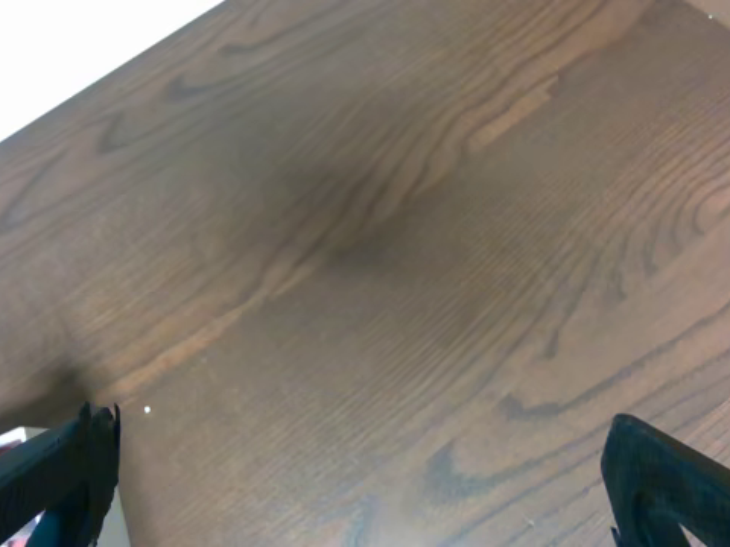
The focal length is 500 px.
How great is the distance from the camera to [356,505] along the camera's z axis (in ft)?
1.20

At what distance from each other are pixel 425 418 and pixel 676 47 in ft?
1.40

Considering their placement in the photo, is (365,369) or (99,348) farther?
(99,348)

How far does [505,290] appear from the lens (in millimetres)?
409

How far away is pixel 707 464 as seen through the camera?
0.237ft

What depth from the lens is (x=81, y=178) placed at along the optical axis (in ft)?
1.65

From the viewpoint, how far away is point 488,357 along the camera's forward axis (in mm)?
392

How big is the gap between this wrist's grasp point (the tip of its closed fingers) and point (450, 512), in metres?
0.30

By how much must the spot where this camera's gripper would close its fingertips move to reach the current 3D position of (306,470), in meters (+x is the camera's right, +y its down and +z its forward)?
(-0.044, 0.116, 0.283)

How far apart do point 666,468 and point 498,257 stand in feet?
1.16

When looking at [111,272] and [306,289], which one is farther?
[111,272]

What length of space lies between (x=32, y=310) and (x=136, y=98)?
0.25 m

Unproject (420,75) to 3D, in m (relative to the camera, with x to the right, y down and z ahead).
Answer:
(0.056, -0.201, 0.498)

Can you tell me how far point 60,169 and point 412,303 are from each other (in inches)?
15.55

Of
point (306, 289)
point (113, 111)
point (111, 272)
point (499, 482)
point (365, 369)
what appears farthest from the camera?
point (113, 111)

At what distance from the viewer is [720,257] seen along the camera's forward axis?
39.8 cm

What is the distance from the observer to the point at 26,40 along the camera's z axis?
47.9 centimetres

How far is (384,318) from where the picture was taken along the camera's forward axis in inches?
16.25

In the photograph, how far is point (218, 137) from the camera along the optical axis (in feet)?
1.64

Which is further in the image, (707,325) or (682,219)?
(682,219)

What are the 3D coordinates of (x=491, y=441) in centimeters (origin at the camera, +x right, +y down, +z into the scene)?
(9.5, 12.6, 37.0)

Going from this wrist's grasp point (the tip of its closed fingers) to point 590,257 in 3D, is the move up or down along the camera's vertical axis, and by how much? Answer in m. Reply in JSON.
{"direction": "up", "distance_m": 0.048}

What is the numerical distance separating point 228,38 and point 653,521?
1.937 feet

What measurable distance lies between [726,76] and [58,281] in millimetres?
654

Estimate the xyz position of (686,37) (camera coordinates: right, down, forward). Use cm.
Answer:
(31.3, -23.0, 47.8)

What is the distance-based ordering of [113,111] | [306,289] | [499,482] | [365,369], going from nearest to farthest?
[499,482]
[365,369]
[306,289]
[113,111]

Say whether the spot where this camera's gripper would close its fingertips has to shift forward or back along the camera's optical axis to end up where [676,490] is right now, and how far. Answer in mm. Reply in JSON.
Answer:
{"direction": "back", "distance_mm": 20}
